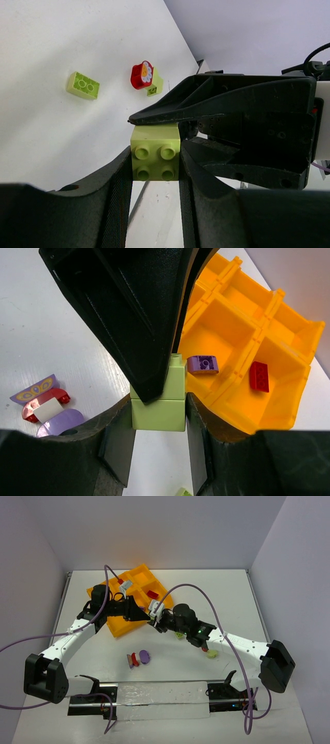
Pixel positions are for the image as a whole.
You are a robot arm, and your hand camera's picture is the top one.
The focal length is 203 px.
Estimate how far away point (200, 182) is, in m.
0.08
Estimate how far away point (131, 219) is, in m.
0.40
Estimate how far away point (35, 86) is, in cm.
30.0
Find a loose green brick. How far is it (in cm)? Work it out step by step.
Pixel: (83, 85)
Opposite edges: (79, 96), (87, 77)
Span in the image = √((87 − 79)² + (96 − 77)²) = 21 px
Physical span ≈ 3.6 cm
Distance = focal length × physical span / span in the image = 203 × 3.6 / 21 = 34.8 cm
